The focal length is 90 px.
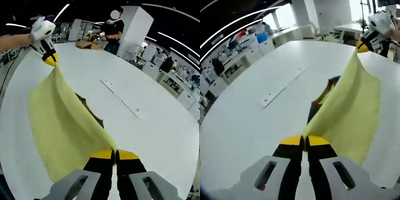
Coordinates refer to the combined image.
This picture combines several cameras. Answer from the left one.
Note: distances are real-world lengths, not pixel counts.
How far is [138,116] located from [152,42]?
6568mm

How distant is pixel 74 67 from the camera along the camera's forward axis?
545mm

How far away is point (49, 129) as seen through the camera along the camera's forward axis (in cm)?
20.5

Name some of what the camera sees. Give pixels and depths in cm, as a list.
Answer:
- counter (160, 137): 26.7 cm
- white strip (120, 98): 39.2 cm
- yellow garment (60, 129): 20.2 cm

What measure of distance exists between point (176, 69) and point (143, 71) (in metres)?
3.721

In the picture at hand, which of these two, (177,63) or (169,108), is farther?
(177,63)

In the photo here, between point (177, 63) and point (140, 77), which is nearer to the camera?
point (140, 77)

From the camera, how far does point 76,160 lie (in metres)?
0.162

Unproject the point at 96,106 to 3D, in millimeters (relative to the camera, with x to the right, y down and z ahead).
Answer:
(-15, 24, 327)

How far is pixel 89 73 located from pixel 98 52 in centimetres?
68.2

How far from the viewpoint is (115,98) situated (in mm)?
384

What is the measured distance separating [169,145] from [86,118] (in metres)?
0.345

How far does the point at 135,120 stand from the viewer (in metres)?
0.312

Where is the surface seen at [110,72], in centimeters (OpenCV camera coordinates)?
(6.7, -19.5, 59.8)

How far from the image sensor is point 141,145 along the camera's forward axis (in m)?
0.233

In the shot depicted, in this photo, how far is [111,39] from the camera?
1.227 metres

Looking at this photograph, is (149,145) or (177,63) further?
(177,63)

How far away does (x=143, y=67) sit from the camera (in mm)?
1978
